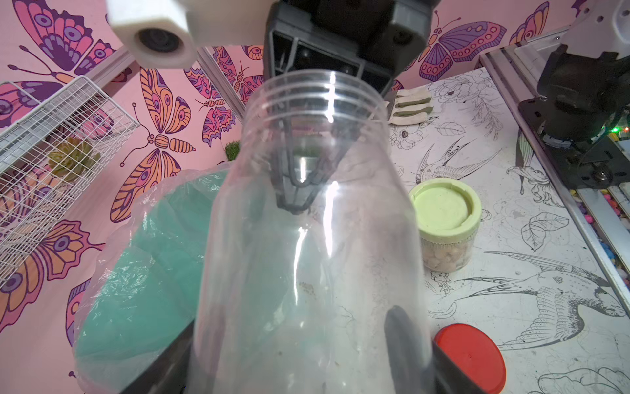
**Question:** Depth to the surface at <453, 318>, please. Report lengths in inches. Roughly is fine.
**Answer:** about 12 in

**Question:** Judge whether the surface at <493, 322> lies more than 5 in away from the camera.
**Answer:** yes

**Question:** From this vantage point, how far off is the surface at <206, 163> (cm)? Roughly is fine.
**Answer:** about 68 cm

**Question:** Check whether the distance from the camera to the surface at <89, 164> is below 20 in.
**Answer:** yes

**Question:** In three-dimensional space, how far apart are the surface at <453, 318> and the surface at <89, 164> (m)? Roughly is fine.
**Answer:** about 0.57 m

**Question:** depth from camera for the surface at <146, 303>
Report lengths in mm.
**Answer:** about 268 mm

